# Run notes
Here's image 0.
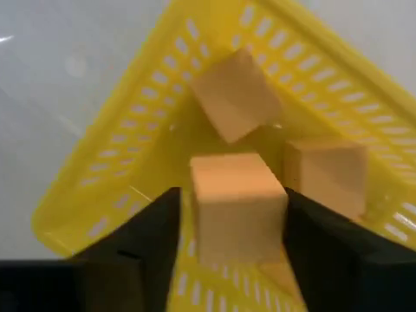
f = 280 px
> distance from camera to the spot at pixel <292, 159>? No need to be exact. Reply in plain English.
That's 136 mm.
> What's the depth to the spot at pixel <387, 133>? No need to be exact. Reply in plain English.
The camera is 115 mm from the spot at pixel <387, 133>.
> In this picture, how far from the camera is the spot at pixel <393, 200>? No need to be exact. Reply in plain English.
Estimated at 150 mm.
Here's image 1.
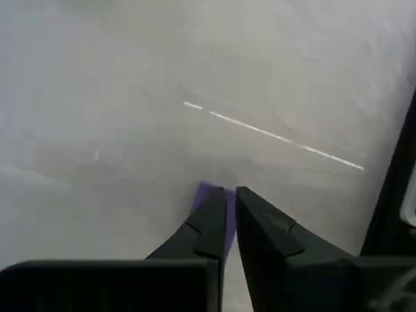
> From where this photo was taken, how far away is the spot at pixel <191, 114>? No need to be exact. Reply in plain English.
Roughly 160 mm from the viewpoint.
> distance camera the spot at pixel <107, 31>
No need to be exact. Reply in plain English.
It's about 155 mm away.
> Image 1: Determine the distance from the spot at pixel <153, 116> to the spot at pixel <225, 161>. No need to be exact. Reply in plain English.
They're about 48 mm apart.
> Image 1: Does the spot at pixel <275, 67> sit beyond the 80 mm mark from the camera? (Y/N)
Y
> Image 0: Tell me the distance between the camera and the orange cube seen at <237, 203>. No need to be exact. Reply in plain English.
Around 90 mm.
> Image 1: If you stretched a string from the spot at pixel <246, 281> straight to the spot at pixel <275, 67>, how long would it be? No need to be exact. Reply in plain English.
~126 mm
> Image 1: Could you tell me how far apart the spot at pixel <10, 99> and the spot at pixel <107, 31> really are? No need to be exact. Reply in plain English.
That's roughly 64 mm.
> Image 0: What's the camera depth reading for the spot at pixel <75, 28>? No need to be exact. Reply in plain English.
Roughly 145 mm.
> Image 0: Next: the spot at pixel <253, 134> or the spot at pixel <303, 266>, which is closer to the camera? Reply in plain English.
The spot at pixel <303, 266> is closer.
